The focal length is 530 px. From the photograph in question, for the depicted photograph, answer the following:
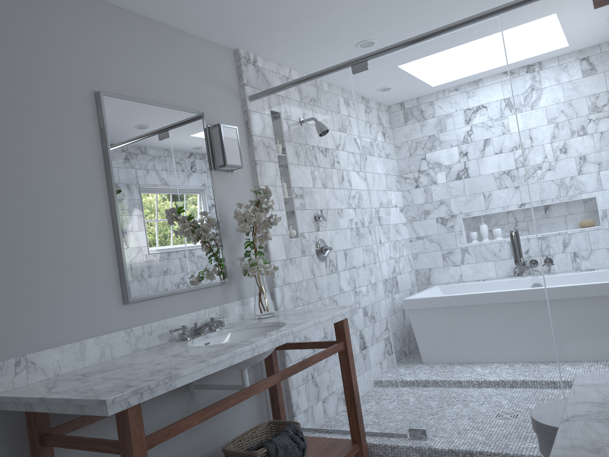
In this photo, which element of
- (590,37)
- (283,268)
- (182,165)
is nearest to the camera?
(182,165)

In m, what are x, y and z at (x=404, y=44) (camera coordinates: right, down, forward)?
(0.53, -0.98, 2.81)

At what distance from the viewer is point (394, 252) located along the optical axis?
674 cm

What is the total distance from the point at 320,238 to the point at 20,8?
447cm

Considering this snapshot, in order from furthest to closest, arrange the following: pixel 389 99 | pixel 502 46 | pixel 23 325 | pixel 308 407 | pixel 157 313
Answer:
pixel 389 99, pixel 502 46, pixel 308 407, pixel 157 313, pixel 23 325

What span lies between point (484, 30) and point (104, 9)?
211 inches

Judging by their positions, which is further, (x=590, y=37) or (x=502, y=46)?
(x=502, y=46)

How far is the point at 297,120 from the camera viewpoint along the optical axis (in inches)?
284

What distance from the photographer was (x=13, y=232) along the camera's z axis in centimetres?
201

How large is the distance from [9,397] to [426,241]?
5.75 metres

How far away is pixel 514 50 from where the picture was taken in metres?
7.10

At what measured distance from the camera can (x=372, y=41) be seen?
3.57 m

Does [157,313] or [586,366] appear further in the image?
[586,366]

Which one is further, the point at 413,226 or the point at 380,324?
the point at 413,226

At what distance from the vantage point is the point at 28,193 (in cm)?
208

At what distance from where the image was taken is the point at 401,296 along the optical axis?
654 cm

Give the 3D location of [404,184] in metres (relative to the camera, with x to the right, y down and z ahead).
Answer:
(1.40, -0.62, 7.39)

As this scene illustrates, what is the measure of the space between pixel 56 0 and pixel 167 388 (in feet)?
5.79

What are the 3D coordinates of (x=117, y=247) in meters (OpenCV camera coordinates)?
(-0.85, 0.08, 2.39)

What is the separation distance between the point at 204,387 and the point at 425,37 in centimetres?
211

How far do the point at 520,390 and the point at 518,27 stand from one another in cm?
495

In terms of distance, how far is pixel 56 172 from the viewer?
220cm

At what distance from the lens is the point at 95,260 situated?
2290 mm
